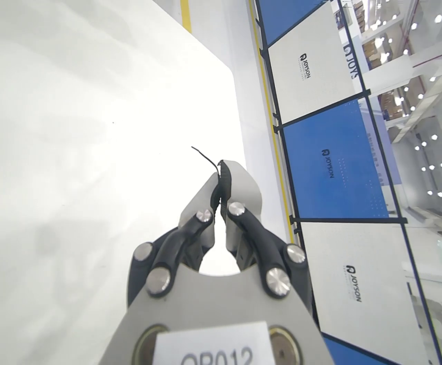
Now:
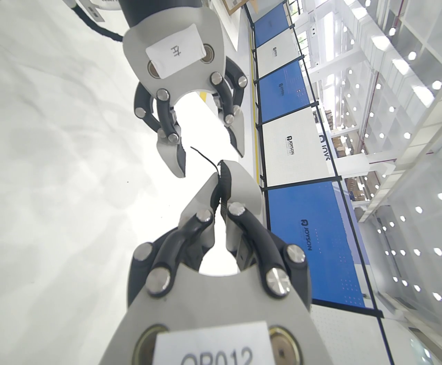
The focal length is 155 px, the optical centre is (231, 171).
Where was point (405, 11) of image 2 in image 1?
out of view
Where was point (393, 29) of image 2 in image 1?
out of view
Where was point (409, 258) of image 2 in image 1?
out of view
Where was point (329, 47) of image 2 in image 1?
out of view
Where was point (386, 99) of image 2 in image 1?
out of view
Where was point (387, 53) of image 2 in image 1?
out of view
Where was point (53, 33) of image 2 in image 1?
out of view
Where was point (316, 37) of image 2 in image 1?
out of view
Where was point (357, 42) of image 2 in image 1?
out of view
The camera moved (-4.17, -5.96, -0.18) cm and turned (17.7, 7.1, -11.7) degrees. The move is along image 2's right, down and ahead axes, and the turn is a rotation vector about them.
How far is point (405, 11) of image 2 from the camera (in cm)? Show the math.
Same point in image 1: out of view, so can't triangulate
Estimated depth: about 271.4 cm
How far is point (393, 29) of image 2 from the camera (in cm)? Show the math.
Same point in image 1: out of view, so can't triangulate
Estimated depth: about 305.7 cm
